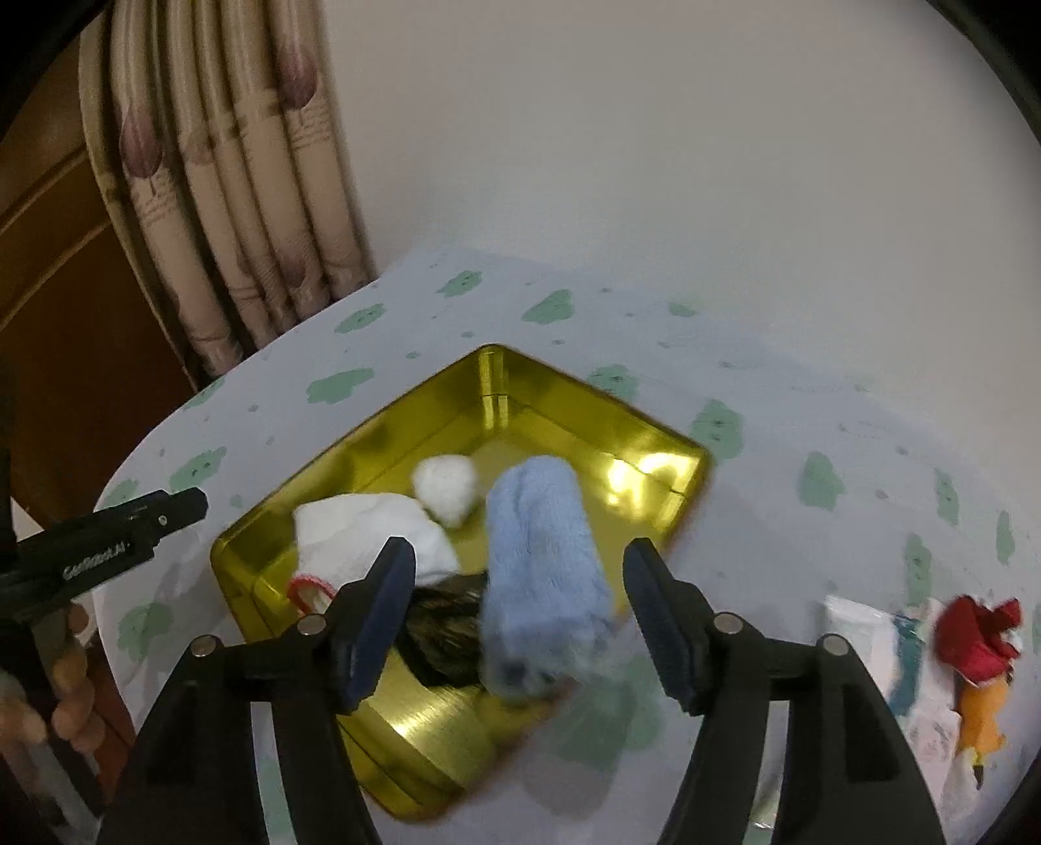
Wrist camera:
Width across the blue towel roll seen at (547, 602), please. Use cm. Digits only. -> 4.7
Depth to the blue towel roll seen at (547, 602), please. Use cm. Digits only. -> 14.1
